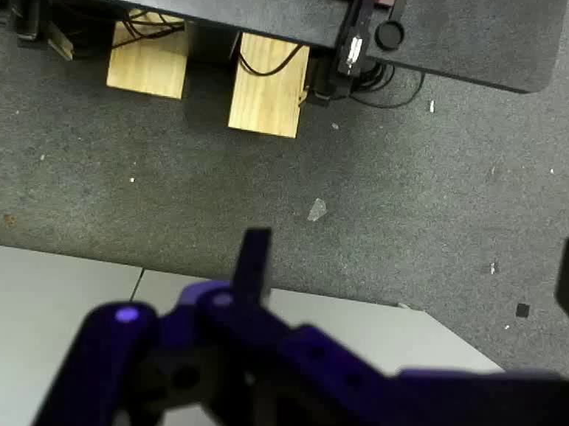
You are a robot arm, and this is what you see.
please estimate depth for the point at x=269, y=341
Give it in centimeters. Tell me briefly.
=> Seen from the camera, the point at x=269, y=341 lies at a depth of 9.9 centimetres.
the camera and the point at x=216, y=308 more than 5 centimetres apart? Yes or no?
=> Yes.
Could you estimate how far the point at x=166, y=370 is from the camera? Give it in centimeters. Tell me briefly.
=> From where the picture was taken, the point at x=166, y=370 is about 11.2 centimetres away.
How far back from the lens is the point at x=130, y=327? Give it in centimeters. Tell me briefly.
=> Seen from the camera, the point at x=130, y=327 lies at a depth of 10.7 centimetres.
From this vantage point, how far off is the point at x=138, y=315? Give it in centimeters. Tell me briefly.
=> The z-distance from the camera to the point at x=138, y=315 is 10.8 centimetres.
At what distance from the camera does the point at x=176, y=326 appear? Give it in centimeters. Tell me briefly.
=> Looking through the camera, the point at x=176, y=326 is about 11.7 centimetres away.
